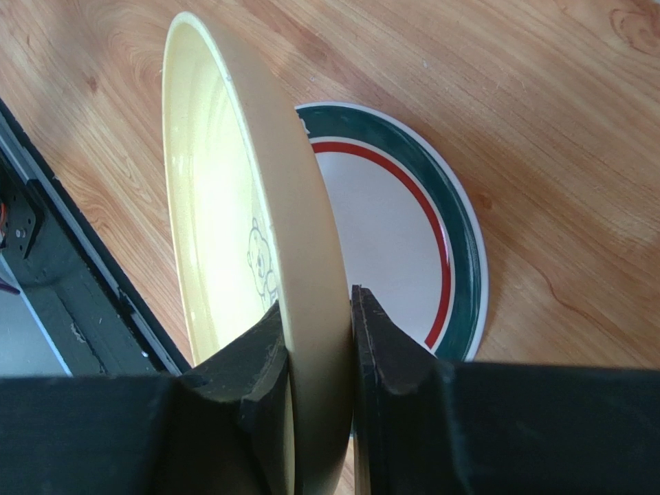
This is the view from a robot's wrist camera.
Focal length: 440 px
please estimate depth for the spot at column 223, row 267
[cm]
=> 25.0
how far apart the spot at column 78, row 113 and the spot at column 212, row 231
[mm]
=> 282
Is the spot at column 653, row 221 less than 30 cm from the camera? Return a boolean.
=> true
